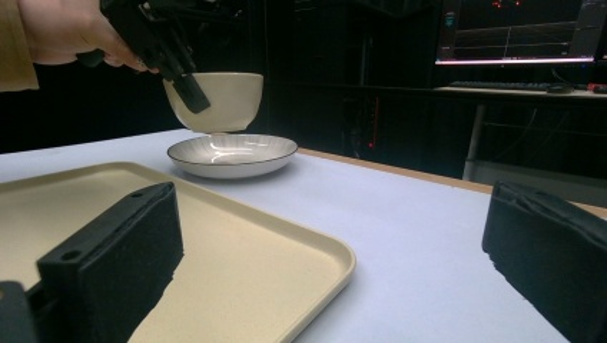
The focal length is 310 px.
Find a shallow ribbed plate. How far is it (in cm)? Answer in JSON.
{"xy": [234, 153], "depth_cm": 50.4}
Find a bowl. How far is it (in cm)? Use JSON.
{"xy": [215, 100], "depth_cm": 34.8}
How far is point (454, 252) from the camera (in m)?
0.25
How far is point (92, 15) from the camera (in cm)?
29.1
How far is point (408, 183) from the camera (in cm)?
40.2
